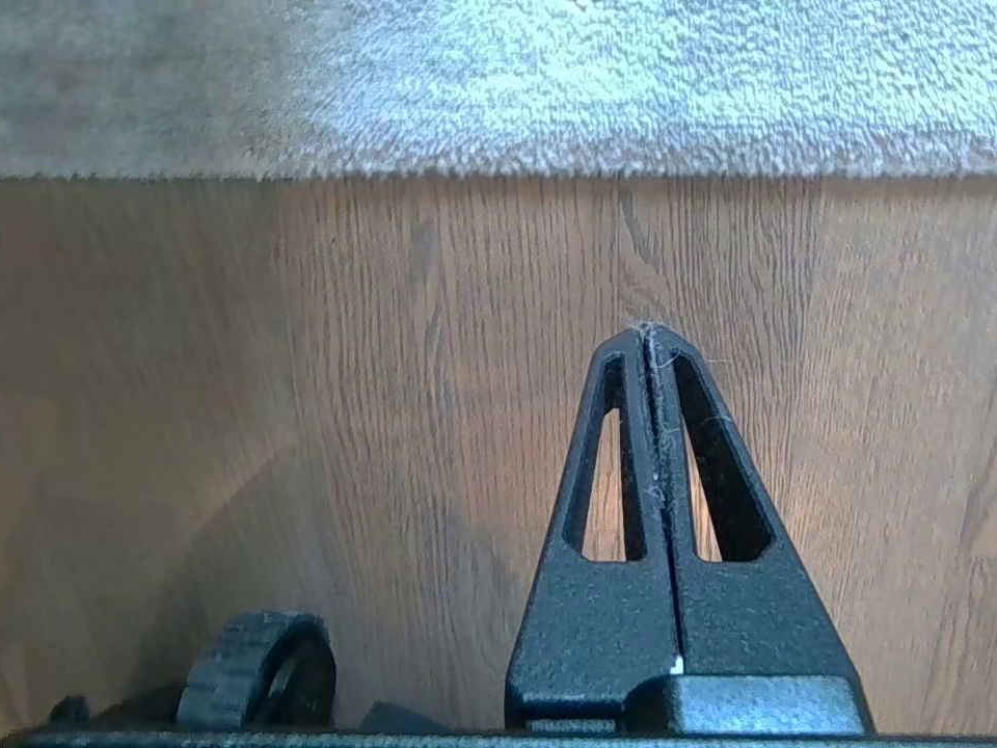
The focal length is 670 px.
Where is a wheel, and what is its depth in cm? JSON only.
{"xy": [257, 666], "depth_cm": 48.8}
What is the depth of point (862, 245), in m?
0.402
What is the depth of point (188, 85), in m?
0.419
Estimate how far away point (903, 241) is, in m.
0.398
